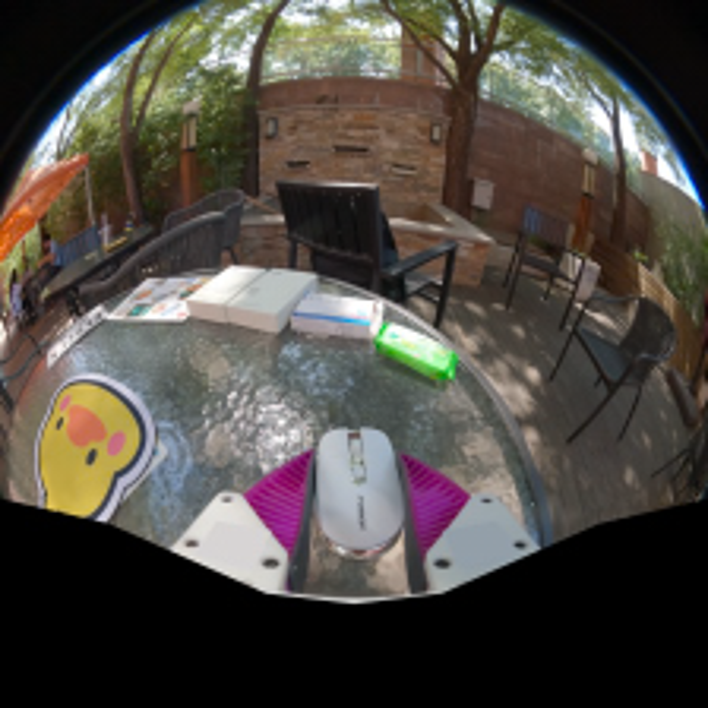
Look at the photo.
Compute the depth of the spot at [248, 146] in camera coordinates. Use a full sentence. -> The camera is separated from the spot at [248, 146] by 2727 millimetres.
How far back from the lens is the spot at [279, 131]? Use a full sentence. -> Measured from the camera, the spot at [279, 131] is 2742 millimetres away.
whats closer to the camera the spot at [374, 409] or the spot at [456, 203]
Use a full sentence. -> From the camera's viewpoint, the closer of the spot at [374, 409] and the spot at [456, 203] is the spot at [374, 409].
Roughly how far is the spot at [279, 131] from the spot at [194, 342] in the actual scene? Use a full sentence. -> The spot at [279, 131] and the spot at [194, 342] are 3980 millimetres apart.
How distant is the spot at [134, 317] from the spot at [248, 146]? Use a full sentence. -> A straight line from the spot at [248, 146] to the spot at [134, 317] would be 3787 millimetres long.
